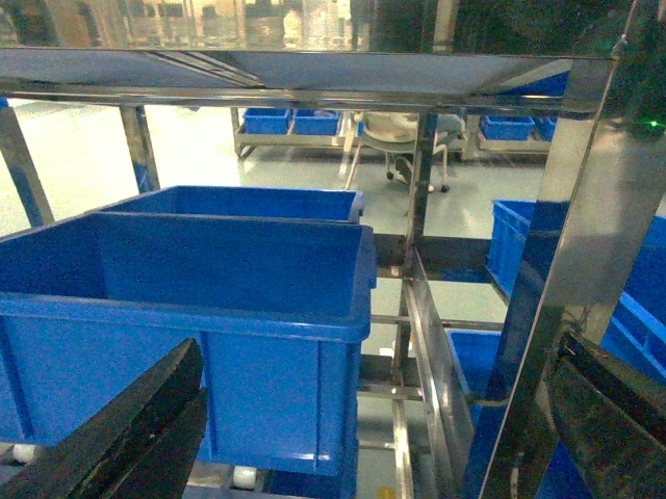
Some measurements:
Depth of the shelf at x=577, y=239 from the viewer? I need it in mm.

194

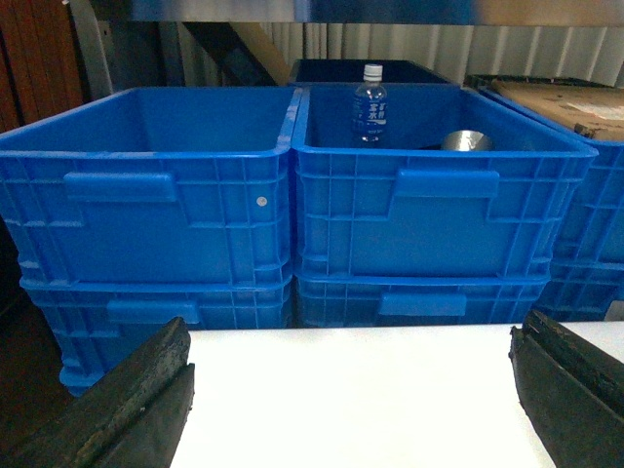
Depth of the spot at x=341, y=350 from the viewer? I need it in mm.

436

